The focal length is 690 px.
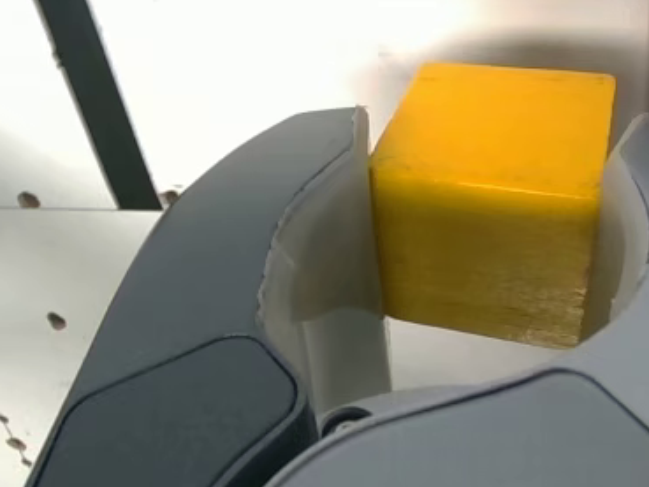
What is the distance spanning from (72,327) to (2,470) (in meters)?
0.156

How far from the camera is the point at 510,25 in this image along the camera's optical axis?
185 mm

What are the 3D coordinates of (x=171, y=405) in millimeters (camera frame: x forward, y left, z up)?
(72, 15, -16)

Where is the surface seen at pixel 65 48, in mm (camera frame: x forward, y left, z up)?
(232, 87, 66)

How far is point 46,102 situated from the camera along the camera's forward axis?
248 millimetres

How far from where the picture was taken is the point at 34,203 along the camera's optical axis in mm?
281

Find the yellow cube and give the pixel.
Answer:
[493,206]

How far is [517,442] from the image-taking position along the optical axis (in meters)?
0.058

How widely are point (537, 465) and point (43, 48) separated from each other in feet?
0.745

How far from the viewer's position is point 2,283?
0.318 metres

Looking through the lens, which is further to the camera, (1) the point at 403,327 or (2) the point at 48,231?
(2) the point at 48,231

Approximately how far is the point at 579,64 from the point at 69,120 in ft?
0.577

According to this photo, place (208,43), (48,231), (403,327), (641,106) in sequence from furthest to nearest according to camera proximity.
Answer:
(48,231)
(403,327)
(208,43)
(641,106)

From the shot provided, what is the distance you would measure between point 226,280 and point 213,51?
0.149 metres

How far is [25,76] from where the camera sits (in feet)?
0.798

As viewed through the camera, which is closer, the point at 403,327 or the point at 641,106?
the point at 641,106

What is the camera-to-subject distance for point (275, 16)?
0.668 feet

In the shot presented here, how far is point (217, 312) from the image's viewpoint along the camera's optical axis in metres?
0.081
